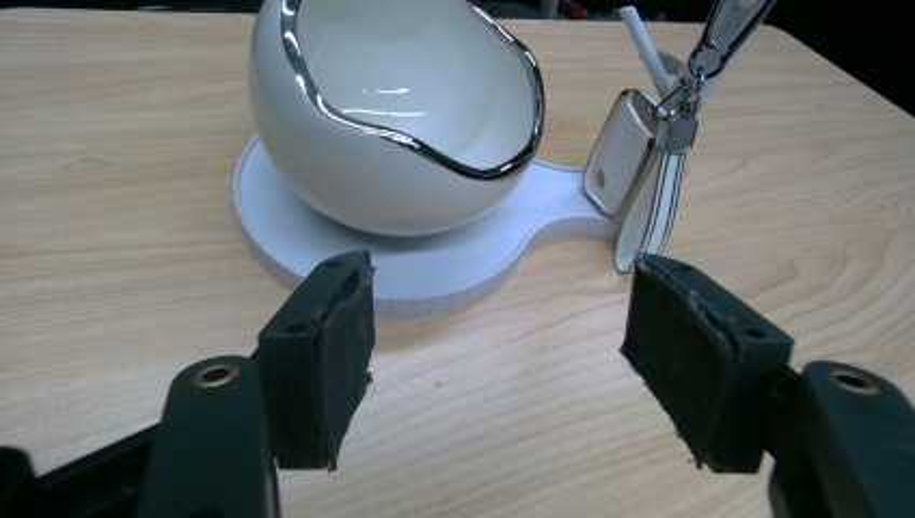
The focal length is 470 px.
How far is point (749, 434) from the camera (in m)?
0.072
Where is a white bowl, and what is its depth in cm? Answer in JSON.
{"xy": [395, 83], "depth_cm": 25.7}
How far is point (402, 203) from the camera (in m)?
0.189
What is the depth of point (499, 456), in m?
0.193
